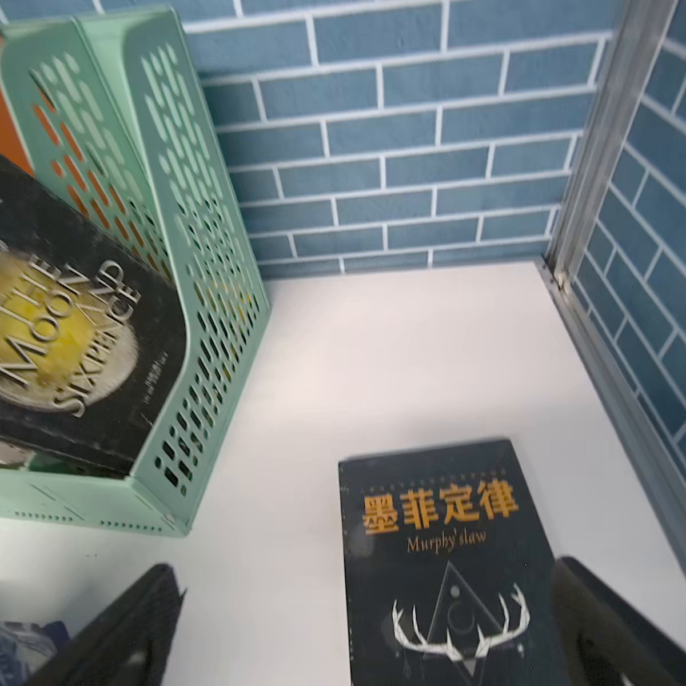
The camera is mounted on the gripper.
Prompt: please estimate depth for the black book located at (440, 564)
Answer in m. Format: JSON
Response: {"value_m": 0.286}

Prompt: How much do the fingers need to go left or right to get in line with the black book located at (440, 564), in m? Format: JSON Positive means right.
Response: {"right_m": 0.063}

